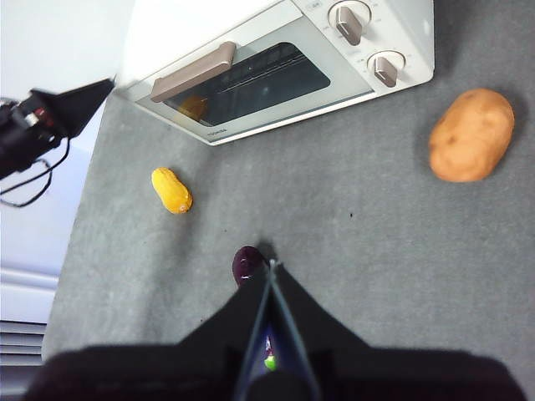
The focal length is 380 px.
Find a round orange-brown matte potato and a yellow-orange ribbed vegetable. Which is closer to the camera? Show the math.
Round orange-brown matte potato: at (471, 137), depth ≈ 33.5 cm
Yellow-orange ribbed vegetable: at (175, 196), depth ≈ 63.0 cm
Compare the depths: 33.5 < 63.0
Closer to the camera: round orange-brown matte potato
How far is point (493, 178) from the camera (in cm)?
36.4
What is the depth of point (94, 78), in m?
1.02
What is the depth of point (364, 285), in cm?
41.4
